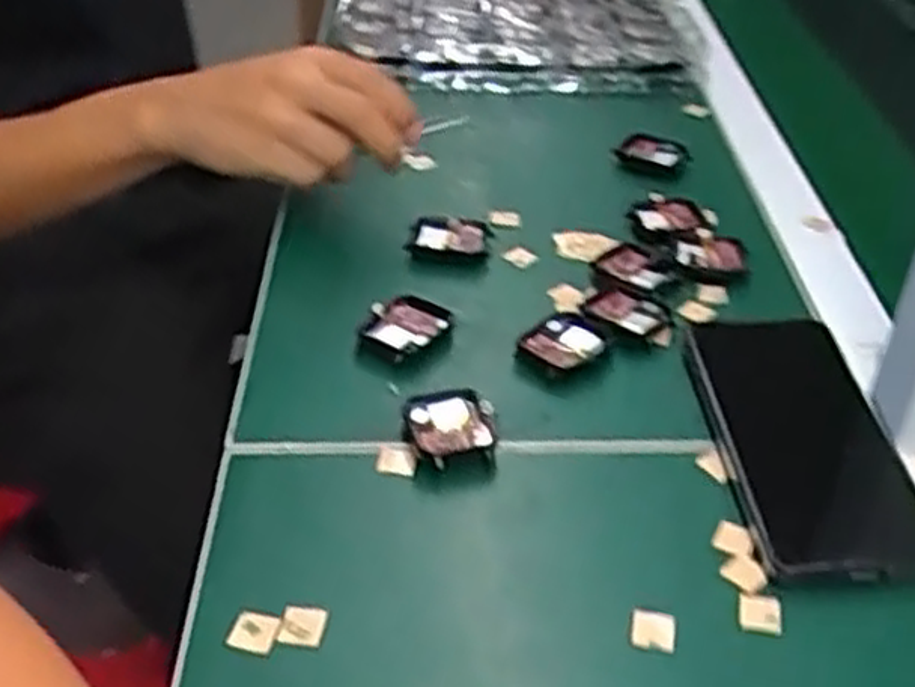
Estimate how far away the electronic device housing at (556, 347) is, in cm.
53.3
